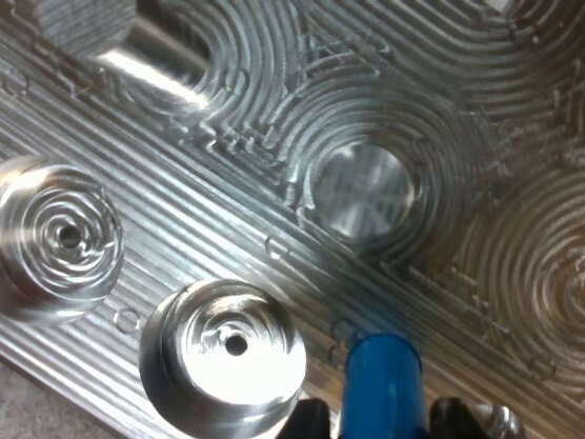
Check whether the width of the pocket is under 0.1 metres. Yep.
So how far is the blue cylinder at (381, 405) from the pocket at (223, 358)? 0.059 metres.
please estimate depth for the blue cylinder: 0.115 metres.
